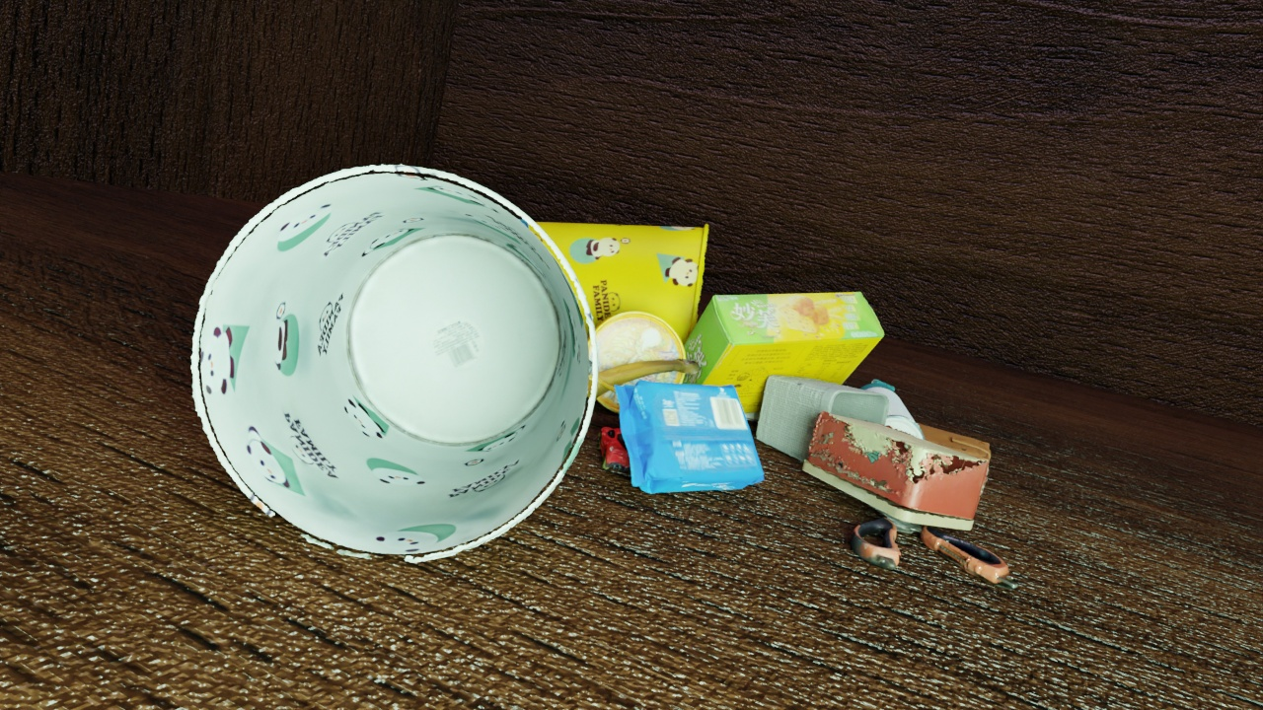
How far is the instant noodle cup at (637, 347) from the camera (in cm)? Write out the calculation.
Edge pixels: (618, 313), (618, 412)
True span: about 11.7 cm
Span in pixels = 412 - 313 = 99 px
Focal length: about 910 px
Distance from the camera = focal length * true span / span in pixels = 910 * 11.7 / 99 = 107.5 cm
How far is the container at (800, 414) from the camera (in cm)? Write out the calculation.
Edge pixels: (762, 398), (884, 423)
True span: about 13.9 cm
Span in pixels = sqrt((884 - 762)^2 + (423 - 398)^2) = 125 px
Distance from the camera = focal length * true span / span in pixels = 910 * 13.9 / 125 = 101.2 cm
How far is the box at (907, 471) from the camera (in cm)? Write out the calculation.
Edge pixels: (809, 445), (983, 488)
True span: about 16.8 cm
Span in pixels = sqrt((983 - 809)^2 + (488 - 445)^2) = 179 px
Distance from the camera = focal length * true span / span in pixels = 910 * 16.8 / 179 = 85.4 cm
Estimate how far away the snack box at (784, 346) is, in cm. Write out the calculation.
Edge pixels: (685, 341), (882, 338)
True span: about 23.3 cm
Span in pixels = sqrt((882 - 685)^2 + (341 - 338)^2) = 197 px
Distance from the camera = focal length * true span / span in pixels = 910 * 23.3 / 197 = 107.6 cm
